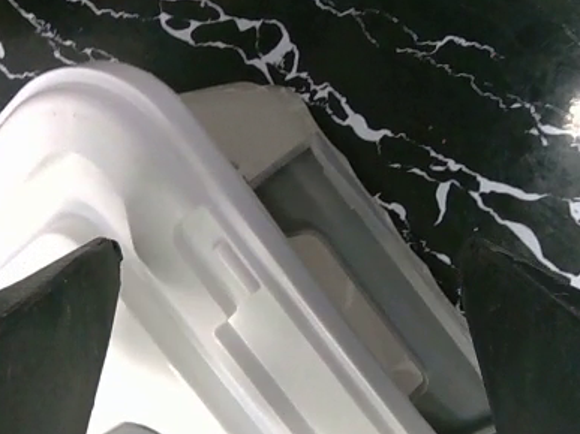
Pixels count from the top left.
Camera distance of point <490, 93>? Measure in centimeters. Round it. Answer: Maybe 25 centimeters.
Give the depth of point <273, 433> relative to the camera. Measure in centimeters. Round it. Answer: Approximately 15 centimeters.
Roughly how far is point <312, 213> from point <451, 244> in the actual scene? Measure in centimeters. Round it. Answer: Estimated: 7 centimeters.
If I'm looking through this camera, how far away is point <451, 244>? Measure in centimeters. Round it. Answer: Its depth is about 29 centimeters.
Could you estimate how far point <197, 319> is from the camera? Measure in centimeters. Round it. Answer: Its depth is about 15 centimeters.
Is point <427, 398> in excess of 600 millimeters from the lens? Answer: nope
